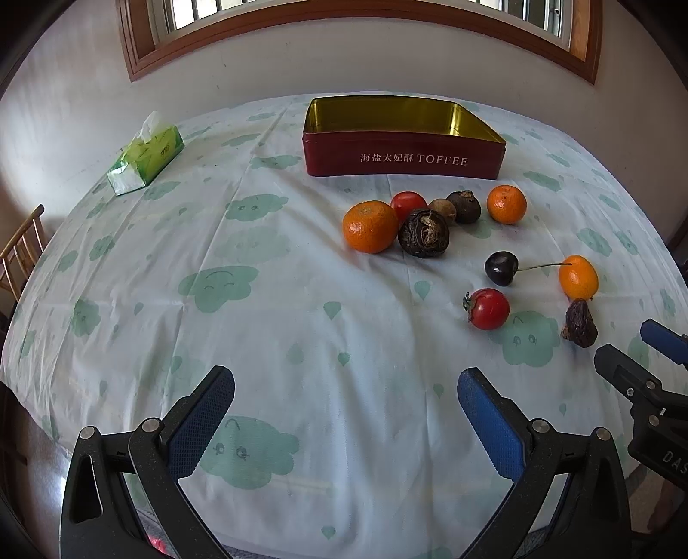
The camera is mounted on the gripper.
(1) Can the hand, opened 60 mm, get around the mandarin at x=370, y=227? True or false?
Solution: True.
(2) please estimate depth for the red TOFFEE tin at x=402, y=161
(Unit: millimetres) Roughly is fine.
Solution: 255 mm.
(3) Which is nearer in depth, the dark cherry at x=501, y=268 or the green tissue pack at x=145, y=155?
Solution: The dark cherry.
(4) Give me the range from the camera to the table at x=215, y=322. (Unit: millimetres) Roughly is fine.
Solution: 171 mm.
